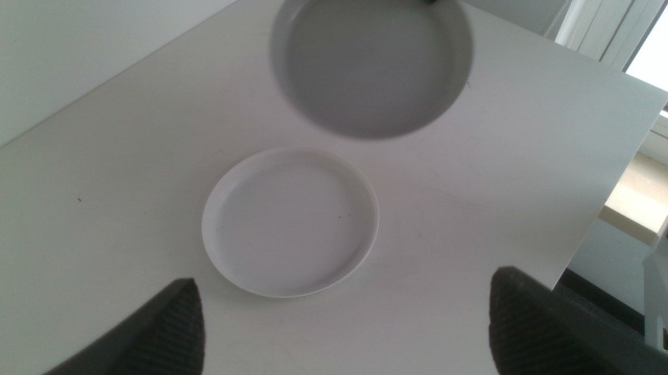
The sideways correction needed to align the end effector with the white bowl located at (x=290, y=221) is 5.1 cm left.
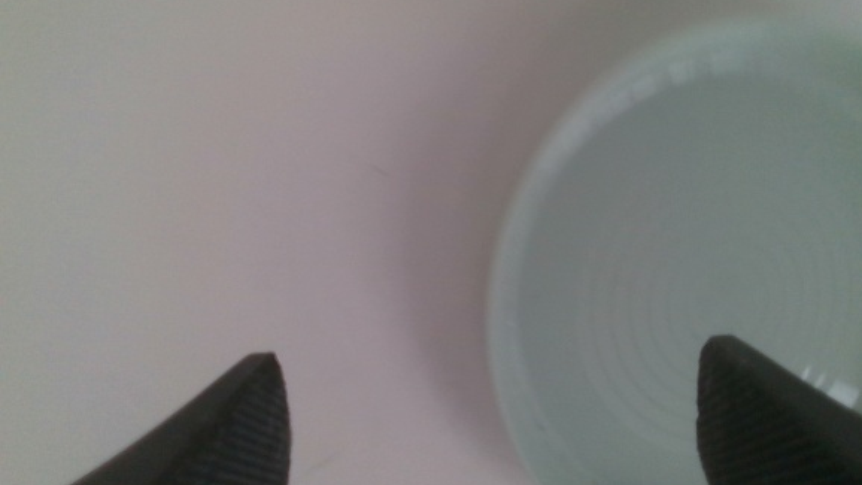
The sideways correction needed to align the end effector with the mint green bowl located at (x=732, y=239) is 8.5 cm right.
